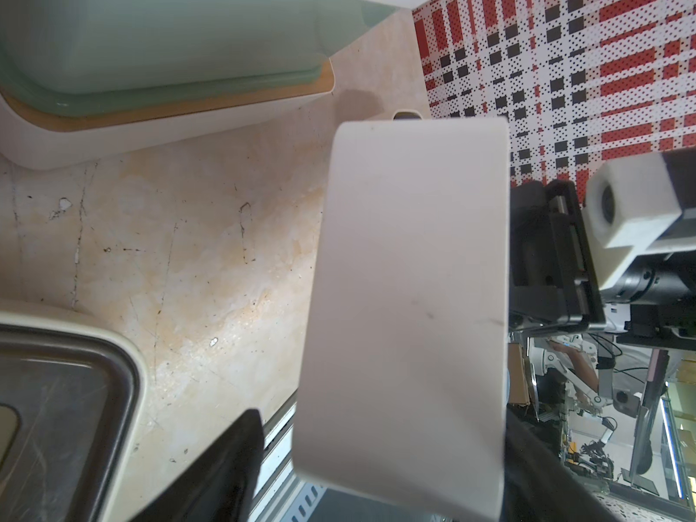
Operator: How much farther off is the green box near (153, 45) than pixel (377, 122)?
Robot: 2.4 cm
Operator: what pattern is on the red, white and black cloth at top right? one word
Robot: Checkered
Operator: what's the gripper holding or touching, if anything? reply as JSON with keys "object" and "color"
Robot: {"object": "rectangular block or box", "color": "white"}
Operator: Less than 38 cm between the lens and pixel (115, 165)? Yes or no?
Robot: Yes
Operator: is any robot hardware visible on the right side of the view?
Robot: Yes, there's robot hardware on the right side.
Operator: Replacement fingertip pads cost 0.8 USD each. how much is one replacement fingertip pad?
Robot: One replacement fingertip pad costs 0.8 USD.
